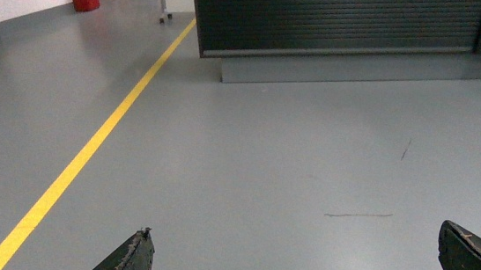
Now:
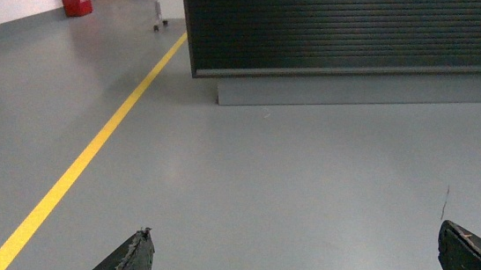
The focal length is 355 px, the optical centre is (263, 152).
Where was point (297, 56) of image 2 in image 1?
[291, 38]
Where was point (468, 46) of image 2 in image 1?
[436, 29]
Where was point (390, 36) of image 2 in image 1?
[370, 21]
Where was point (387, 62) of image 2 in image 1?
[368, 43]
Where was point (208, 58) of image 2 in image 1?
[214, 40]
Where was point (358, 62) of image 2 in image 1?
[343, 43]
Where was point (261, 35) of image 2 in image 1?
[260, 20]
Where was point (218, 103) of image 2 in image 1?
[221, 81]
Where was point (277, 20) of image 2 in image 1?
[273, 7]
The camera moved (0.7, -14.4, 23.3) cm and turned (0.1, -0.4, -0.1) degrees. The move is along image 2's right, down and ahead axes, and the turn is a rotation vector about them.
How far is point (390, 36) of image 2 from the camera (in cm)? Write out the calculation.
Match in image 1: (370, 21)
Lens distortion: small
With the camera's turn undone = (370, 21) rotated by (-0.1, 0.4, 0.1) degrees = (373, 22)
Disparity in x = 373 - 390 = -17 px
Pixels from centre = 373 - 263 = 110 px
Depth = (focal length · move right - pixels from centre · move ahead) / disparity = (355 · 0.7 - 110 · 23.3) / (-17) = (248.5 - 2563) / (-17) = -2314.5 / (-17) = 136.1 cm
